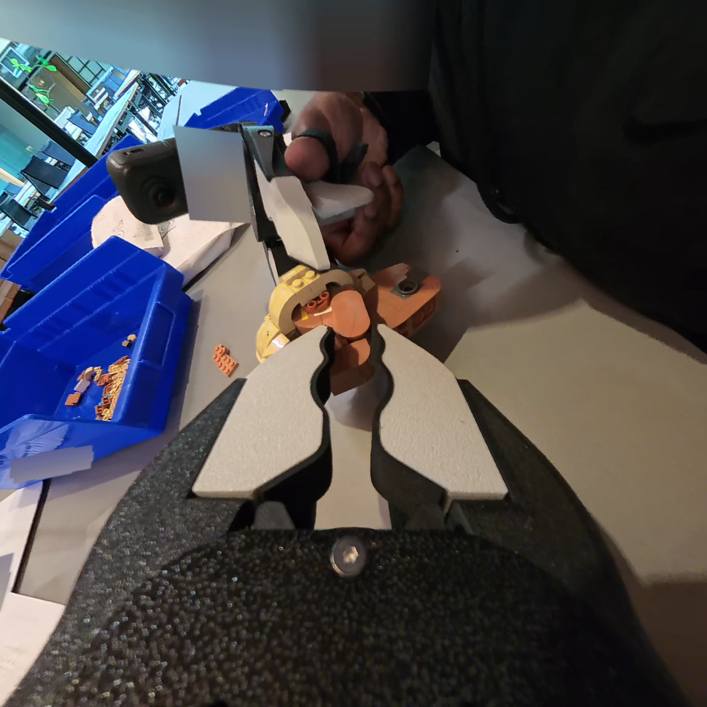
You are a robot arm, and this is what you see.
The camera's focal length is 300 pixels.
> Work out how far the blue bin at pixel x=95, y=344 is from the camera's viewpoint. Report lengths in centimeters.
44.2
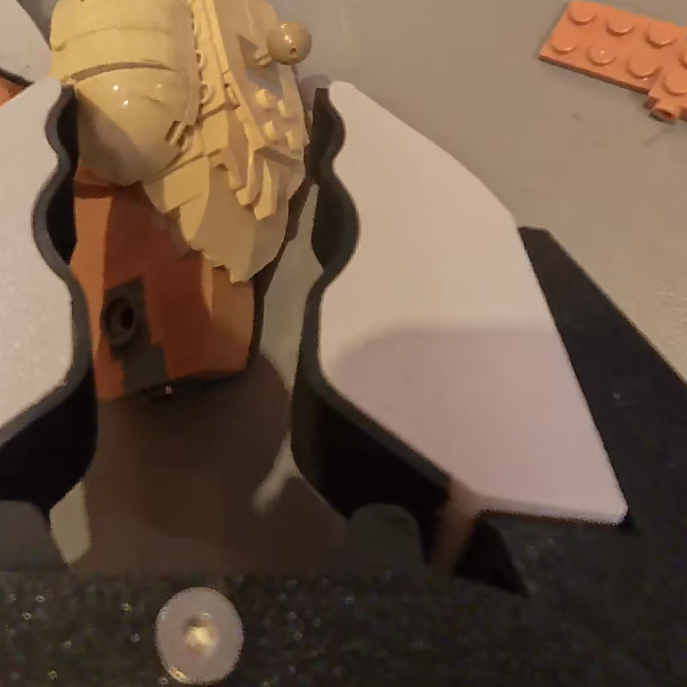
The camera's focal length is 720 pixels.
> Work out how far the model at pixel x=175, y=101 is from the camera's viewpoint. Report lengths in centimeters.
13.1
